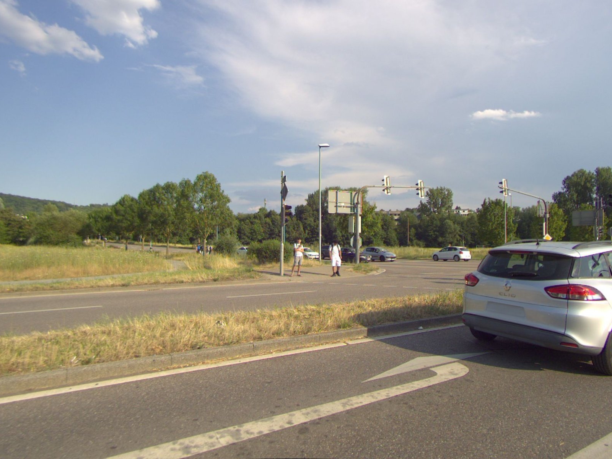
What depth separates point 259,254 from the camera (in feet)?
78.3

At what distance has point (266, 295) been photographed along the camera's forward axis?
9.88 meters

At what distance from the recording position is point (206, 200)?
3648cm

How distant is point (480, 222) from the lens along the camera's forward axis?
2471 inches

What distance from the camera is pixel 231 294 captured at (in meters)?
10.0

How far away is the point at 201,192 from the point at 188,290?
86.8 ft

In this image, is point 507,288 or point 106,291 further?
point 106,291

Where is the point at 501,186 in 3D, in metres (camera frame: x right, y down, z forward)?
(16.35, -3.49, 32.08)

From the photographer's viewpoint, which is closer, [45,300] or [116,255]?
[45,300]

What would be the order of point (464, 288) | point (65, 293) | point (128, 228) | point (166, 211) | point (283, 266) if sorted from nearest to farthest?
point (464, 288) → point (65, 293) → point (283, 266) → point (166, 211) → point (128, 228)

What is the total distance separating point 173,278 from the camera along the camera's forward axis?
43.0ft

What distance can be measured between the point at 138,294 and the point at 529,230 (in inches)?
2903

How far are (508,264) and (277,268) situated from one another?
13.6 m

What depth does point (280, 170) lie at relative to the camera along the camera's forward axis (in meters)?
16.9

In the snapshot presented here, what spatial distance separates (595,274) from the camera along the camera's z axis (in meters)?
4.54

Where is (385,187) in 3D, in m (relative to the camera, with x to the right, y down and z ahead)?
(5.86, -2.97, 28.10)

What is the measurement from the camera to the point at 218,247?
33.8 meters

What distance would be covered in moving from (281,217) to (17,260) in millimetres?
12981

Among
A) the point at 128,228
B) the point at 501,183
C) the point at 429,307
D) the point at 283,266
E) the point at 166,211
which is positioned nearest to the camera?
the point at 429,307

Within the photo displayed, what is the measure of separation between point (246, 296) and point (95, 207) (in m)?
76.8

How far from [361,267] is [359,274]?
259 cm

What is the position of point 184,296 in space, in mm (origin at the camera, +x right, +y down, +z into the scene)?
(-3125, 1656, 9569)

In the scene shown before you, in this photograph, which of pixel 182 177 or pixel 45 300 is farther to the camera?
pixel 182 177
